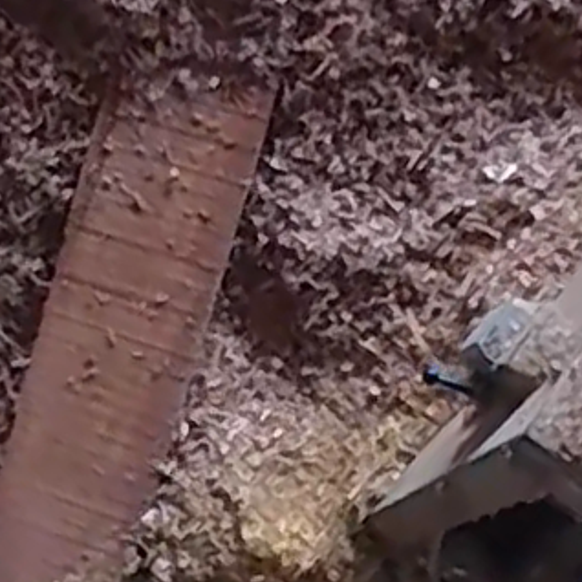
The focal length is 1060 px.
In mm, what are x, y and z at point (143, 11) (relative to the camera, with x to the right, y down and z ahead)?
(-158, -298, 1133)

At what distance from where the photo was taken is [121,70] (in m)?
1.150

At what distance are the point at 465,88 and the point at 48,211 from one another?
490mm

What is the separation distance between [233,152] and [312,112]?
0.096 metres

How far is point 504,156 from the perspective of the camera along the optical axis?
118.4 centimetres

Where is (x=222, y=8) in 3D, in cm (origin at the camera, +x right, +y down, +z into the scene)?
(-7.3, -30.0, 112.5)

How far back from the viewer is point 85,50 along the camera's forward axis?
1.152 meters

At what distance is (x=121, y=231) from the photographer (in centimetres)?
119.3

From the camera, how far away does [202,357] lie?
121.1cm

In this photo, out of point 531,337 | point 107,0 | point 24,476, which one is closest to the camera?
point 531,337

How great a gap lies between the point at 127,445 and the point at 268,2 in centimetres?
51.5

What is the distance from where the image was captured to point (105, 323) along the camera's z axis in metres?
1.206

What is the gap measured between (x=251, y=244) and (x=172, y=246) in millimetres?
88

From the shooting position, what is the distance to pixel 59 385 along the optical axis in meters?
1.224

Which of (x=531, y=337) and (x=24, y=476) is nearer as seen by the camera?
(x=531, y=337)

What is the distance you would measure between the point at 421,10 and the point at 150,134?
32.1 cm

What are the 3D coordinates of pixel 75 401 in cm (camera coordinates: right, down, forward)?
(-24.7, 12.7, 121.6)

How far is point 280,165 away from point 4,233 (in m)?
0.337

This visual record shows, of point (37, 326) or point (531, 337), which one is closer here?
point (531, 337)

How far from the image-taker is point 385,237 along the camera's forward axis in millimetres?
1184

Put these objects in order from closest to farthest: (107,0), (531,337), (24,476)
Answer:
(531,337)
(107,0)
(24,476)

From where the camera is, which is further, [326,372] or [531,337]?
[326,372]

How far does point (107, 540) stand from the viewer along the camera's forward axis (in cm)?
123.7
